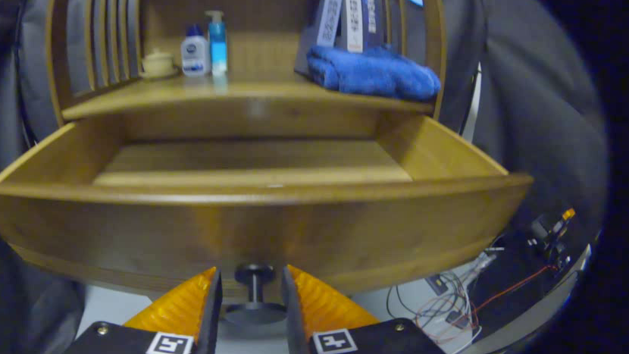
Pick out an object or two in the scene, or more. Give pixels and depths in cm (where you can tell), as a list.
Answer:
- wooden drawer [246,230]: 13.1 cm
- dark round knob [253,299]
- small cream jar [158,62]: 40.2 cm
- countertop [246,95]: 26.9 cm
- blue pump bottle [217,44]: 44.7 cm
- folded blue towel [373,72]: 29.4 cm

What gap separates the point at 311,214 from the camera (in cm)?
13.4

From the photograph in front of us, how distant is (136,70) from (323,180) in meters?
0.513

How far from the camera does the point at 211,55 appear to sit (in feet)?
1.515

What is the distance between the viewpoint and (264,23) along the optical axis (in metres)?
0.508

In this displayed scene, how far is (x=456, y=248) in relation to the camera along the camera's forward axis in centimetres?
20.9

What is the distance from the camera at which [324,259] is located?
0.534ft

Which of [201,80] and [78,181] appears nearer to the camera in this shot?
[78,181]

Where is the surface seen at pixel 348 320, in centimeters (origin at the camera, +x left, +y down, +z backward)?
(-1.8, 6.4, -8.3)

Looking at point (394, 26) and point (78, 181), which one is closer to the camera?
point (78, 181)

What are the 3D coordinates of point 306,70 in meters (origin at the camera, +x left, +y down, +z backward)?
(0.005, -0.262, -0.491)

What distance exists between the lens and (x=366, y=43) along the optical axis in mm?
439

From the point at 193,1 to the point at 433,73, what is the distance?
0.567 metres

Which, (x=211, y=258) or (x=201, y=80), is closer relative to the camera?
(x=211, y=258)

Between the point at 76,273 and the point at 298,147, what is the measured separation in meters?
0.387

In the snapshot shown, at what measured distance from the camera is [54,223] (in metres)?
0.098

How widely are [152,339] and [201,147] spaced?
0.393 metres

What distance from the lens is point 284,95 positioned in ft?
0.924
